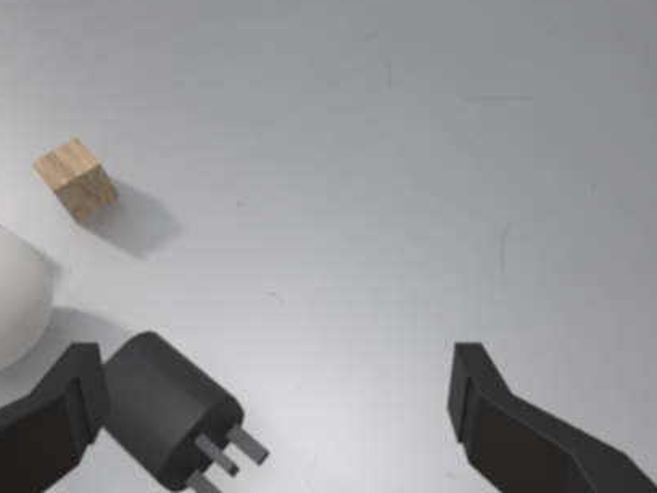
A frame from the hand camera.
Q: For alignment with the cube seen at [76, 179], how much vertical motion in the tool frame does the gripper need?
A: 5 mm up
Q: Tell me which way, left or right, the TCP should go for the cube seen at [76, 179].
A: left
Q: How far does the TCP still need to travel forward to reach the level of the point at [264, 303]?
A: approx. 108 mm
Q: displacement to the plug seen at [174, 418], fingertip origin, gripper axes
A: 40 mm to the left, then 44 mm down, then 35 mm forward
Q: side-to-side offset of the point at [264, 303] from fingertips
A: 14 mm to the left
